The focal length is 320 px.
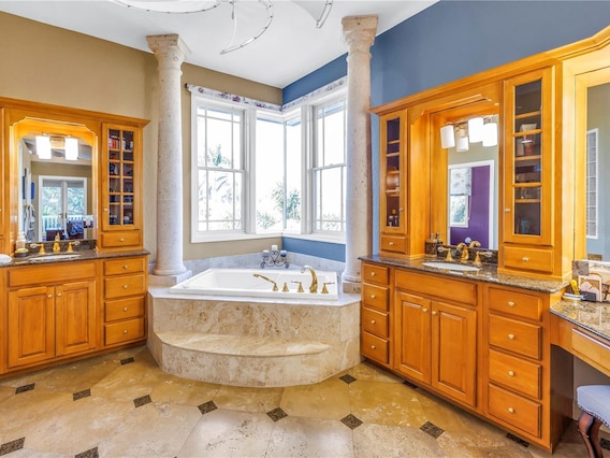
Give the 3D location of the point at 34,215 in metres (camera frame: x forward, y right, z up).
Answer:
(2.86, -2.53, 0.13)

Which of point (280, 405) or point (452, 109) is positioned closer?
point (280, 405)

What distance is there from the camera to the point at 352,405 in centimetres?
219

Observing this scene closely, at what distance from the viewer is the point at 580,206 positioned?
2069 millimetres

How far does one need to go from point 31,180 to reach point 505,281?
12.9ft

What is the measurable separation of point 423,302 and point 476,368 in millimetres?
495

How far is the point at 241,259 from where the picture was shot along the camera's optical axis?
14.0 feet

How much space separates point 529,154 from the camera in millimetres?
2084

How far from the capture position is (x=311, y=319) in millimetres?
2607

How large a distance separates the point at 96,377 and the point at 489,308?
2.91 metres

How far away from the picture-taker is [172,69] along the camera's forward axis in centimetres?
330

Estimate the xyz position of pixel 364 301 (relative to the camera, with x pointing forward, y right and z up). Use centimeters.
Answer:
(274, 50, -62)

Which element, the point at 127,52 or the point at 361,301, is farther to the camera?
the point at 127,52

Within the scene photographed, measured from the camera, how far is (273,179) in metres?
4.60

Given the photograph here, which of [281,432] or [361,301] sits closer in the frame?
[281,432]

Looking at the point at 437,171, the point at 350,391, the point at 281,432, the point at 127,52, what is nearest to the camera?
the point at 281,432

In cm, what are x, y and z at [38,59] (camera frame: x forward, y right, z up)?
(292, -256, 162)

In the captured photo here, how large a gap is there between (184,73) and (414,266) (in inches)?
134

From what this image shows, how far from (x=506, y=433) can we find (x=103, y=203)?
11.9 feet

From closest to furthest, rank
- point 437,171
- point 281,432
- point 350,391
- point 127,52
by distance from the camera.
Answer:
point 281,432 → point 350,391 → point 437,171 → point 127,52

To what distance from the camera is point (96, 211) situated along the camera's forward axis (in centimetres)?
305

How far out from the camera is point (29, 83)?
2.88 m

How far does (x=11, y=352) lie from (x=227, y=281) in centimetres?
192
